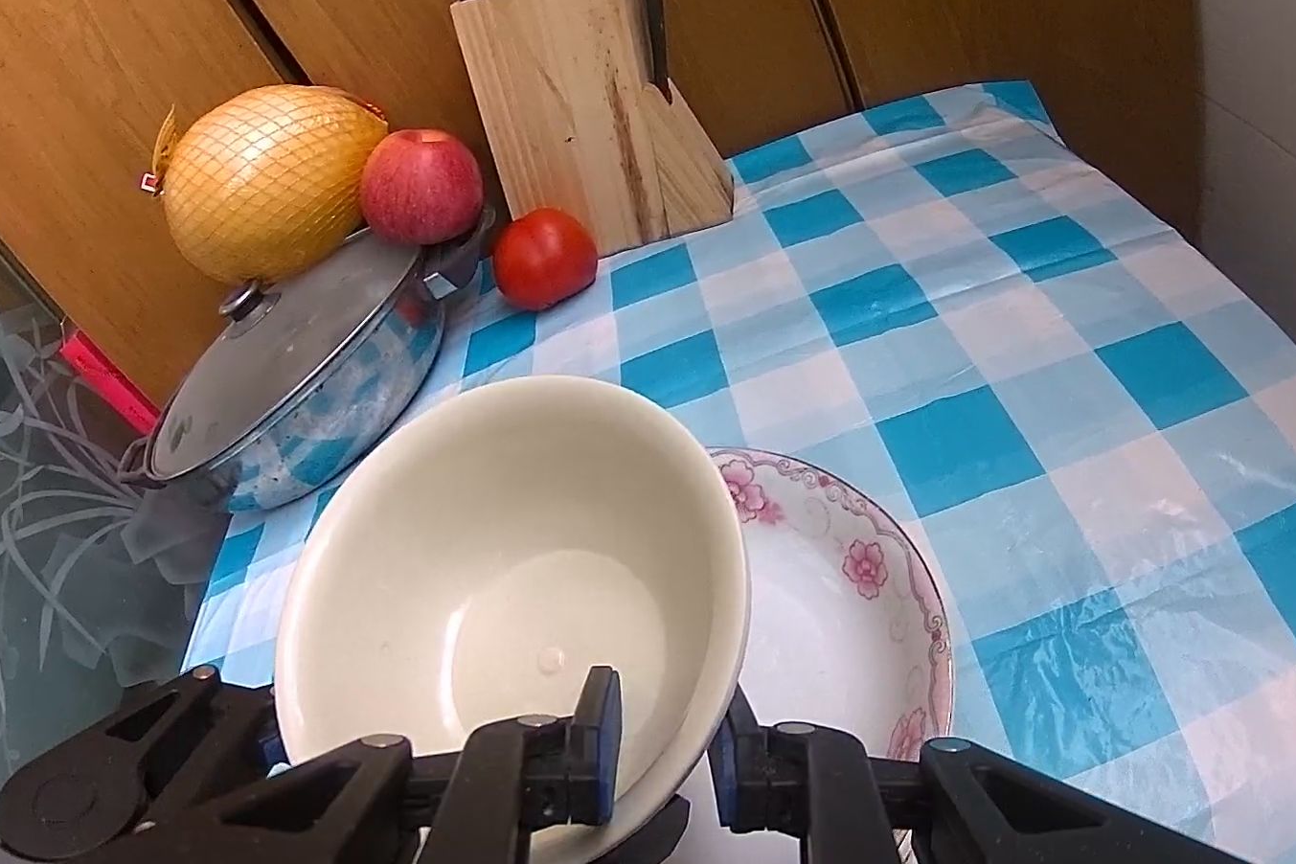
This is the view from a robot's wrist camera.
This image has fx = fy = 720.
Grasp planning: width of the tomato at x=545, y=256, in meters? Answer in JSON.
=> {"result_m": 0.070}
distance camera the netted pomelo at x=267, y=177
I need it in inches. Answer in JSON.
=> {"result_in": 14.2}
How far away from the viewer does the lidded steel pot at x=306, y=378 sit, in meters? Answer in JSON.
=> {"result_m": 0.361}
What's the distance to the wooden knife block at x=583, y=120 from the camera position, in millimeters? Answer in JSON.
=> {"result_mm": 403}
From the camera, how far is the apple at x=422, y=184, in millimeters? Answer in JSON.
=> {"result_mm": 382}
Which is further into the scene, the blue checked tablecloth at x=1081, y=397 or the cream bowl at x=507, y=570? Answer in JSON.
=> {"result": "blue checked tablecloth"}
